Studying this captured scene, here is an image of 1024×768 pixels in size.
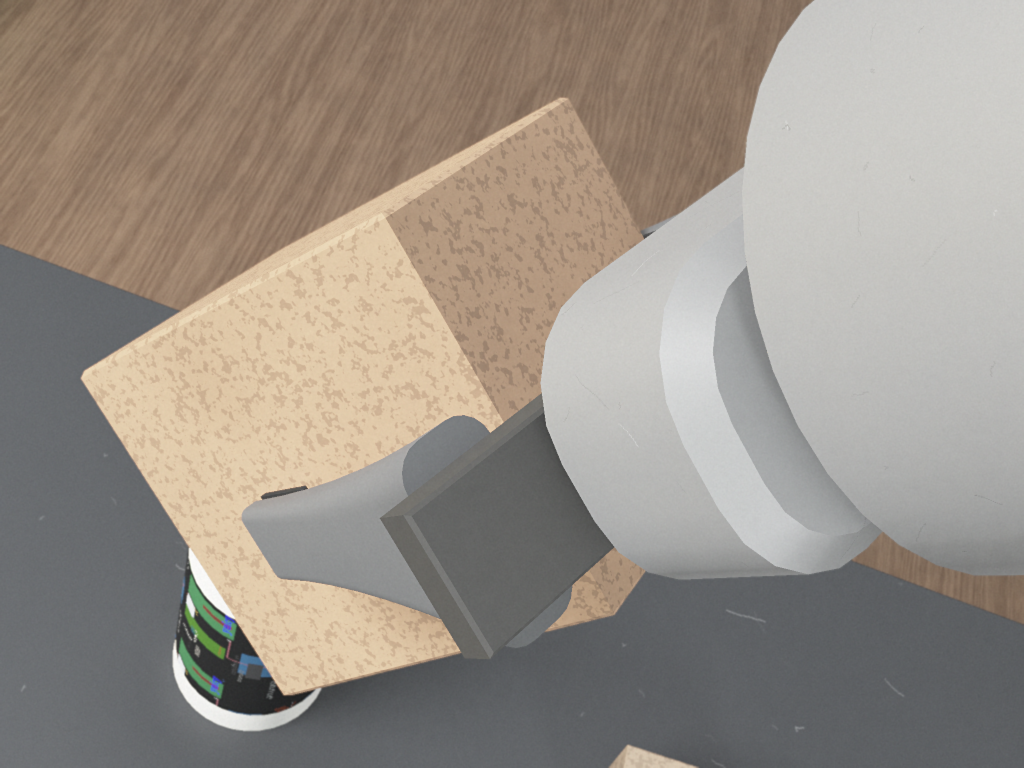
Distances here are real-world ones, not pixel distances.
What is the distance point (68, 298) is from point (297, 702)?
8.91 inches

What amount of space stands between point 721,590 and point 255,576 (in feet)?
1.41

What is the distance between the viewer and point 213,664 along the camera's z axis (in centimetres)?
51.4

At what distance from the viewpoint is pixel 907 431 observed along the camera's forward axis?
0.414 feet

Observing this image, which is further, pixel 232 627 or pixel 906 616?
pixel 906 616

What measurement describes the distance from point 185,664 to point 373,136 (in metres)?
1.45

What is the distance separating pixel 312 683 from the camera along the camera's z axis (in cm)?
25.0

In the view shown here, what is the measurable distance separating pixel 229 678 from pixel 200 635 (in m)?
0.02

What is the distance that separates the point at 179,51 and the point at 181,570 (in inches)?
57.59

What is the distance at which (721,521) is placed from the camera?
0.453ft

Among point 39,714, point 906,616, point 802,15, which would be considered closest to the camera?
point 802,15

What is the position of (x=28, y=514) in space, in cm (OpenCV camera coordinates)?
(-19.8, 5.4, 58.1)

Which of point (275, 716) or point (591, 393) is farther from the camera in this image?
point (275, 716)

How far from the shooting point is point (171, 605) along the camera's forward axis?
1.883 ft

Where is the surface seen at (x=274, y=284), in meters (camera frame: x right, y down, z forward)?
(-0.036, -0.015, 0.212)

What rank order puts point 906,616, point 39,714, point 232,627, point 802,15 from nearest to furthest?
point 802,15, point 232,627, point 39,714, point 906,616

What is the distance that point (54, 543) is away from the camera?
57.7cm

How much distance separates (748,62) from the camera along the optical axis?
2213mm

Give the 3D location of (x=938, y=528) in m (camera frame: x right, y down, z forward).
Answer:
(0.041, 0.014, 0.135)

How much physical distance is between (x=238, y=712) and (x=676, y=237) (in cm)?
42.8

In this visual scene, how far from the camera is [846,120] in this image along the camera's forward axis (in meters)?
0.13

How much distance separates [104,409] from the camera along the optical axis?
0.797ft

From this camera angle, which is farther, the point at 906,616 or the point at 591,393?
the point at 906,616
